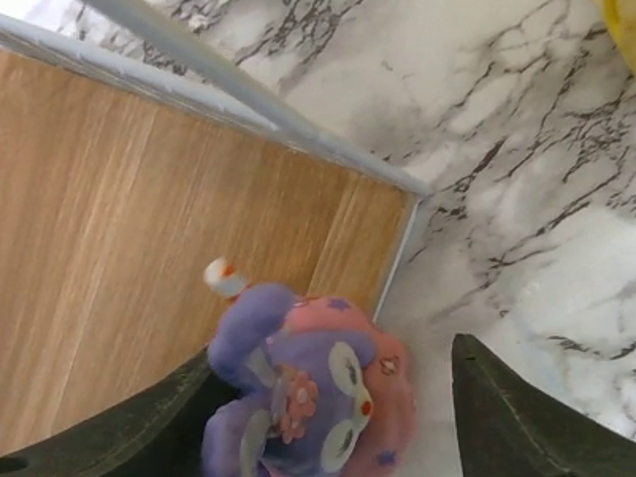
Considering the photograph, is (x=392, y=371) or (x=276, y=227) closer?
(x=392, y=371)

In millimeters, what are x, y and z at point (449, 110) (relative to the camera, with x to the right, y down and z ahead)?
(40, -39, 189)

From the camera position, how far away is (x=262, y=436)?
0.370 feet

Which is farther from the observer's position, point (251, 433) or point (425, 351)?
point (425, 351)

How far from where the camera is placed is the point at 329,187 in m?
0.190

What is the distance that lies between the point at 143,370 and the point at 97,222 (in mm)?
55

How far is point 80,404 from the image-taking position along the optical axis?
0.222m

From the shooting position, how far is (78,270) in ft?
0.748

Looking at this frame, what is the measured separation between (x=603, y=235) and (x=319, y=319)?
3.45 inches

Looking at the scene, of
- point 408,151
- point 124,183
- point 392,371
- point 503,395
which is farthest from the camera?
point 124,183

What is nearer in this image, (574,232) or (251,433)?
(251,433)

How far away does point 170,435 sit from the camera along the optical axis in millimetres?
97

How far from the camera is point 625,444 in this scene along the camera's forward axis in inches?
3.09

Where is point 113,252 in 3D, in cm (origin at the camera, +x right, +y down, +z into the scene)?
(-7.0, 0.5, 22.2)

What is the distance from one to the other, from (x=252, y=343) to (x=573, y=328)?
9.8 cm

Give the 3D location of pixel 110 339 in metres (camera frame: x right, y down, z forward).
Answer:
(-0.071, 0.035, 0.219)

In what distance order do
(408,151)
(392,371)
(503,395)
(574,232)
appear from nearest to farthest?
1. (503,395)
2. (392,371)
3. (574,232)
4. (408,151)

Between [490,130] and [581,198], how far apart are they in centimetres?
3.3

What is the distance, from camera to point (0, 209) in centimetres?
24.6

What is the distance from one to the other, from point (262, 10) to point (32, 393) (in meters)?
0.160

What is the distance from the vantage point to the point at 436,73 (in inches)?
7.56

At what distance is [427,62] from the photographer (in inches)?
7.64

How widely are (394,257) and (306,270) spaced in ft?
0.088
